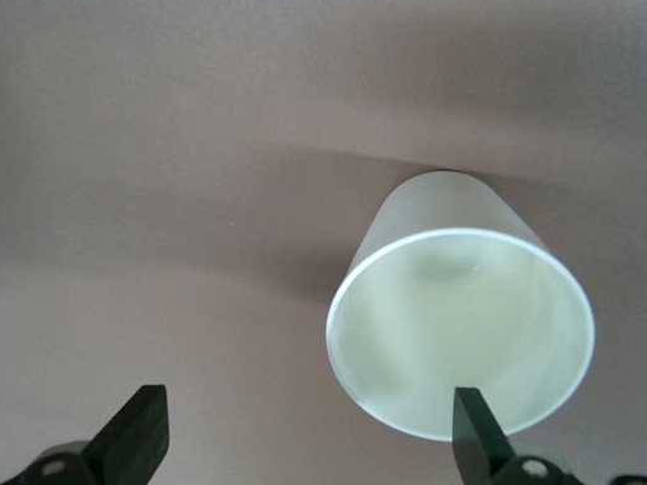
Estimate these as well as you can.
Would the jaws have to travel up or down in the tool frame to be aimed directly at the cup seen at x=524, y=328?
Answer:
Up.
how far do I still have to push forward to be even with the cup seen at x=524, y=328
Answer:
Approx. 0.009 m.
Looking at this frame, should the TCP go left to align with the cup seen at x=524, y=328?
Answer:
Nope.
